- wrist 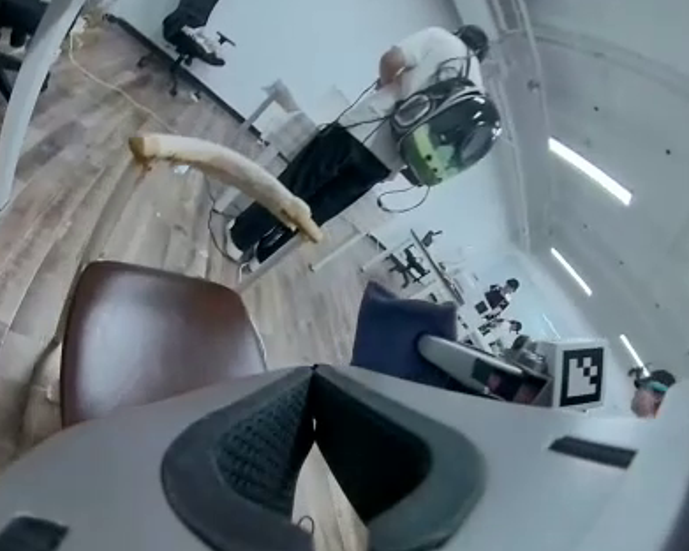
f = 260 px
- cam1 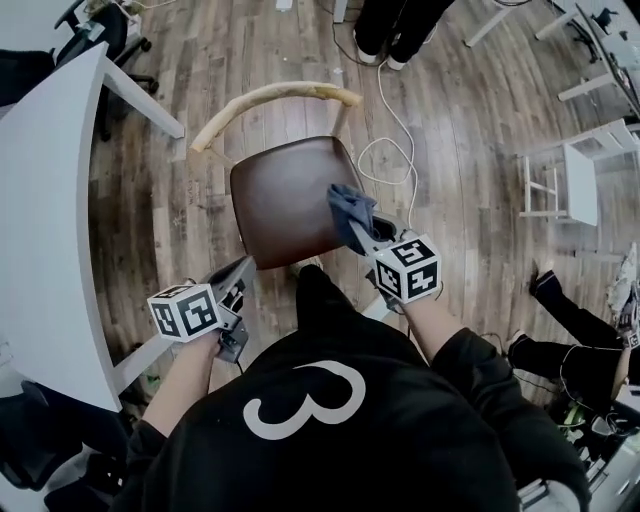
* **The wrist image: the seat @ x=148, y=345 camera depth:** 14 inches
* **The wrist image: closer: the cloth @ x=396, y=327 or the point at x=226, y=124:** the cloth @ x=396, y=327
